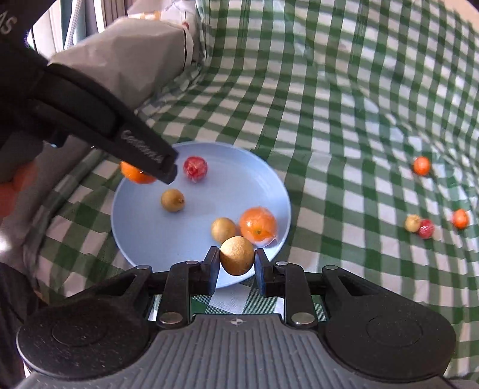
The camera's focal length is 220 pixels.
For a two-finger grasp, how wide is the small yellow fruit at (172, 199) in centimeters? Reply in plain English.
The small yellow fruit at (172, 199) measures 2.6 cm across.
Please work out how wide the red tomato at (195, 168) is. Give it in centimeters. Reply in plain English.
A gripper closing on the red tomato at (195, 168) needs an opening of about 2.9 cm.
What distance separates the light blue plate at (153, 237) from the red fruit at (426, 230) in centimeters? Reply in plain English.
distance from the light blue plate at (153, 237) to the red fruit at (426, 230) is roughly 37.1 cm
The larger orange fruit at (258, 226) vs the red tomato at (195, 168), which is nearer the lens? Reply in plain English.
Between the red tomato at (195, 168) and the larger orange fruit at (258, 226), the nearer to the camera turns out to be the larger orange fruit.
